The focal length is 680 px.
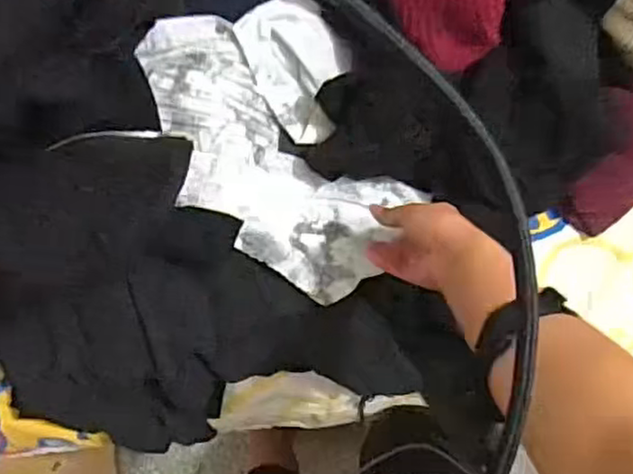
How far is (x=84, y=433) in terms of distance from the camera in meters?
0.77

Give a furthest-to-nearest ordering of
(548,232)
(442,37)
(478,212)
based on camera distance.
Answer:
1. (548,232)
2. (478,212)
3. (442,37)

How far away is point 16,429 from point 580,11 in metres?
0.71

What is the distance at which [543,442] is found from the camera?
13.86 inches

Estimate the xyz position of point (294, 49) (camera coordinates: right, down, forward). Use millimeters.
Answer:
(-21, -184, 660)

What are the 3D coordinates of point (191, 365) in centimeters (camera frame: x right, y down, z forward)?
(-12.7, 13.1, 69.9)

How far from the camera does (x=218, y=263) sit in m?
0.70

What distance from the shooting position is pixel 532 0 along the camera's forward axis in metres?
0.59

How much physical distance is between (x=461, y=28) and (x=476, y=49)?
27 millimetres

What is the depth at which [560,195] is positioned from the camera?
0.69 meters

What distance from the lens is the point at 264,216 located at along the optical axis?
65.6 centimetres

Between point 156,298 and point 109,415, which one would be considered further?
point 109,415

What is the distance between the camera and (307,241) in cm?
68.2

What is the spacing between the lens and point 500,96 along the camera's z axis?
63.7 centimetres

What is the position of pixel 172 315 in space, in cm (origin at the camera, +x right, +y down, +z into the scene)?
(-14.4, 7.8, 68.8)

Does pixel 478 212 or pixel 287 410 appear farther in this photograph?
pixel 287 410

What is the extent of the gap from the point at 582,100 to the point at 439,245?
0.25 m

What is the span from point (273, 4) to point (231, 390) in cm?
41.3

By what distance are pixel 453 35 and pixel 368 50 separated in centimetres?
7.8

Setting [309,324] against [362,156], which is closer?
[362,156]

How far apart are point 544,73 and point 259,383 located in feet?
1.45

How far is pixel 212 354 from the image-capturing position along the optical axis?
70.1 cm

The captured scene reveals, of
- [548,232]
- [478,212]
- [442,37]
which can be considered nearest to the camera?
[442,37]
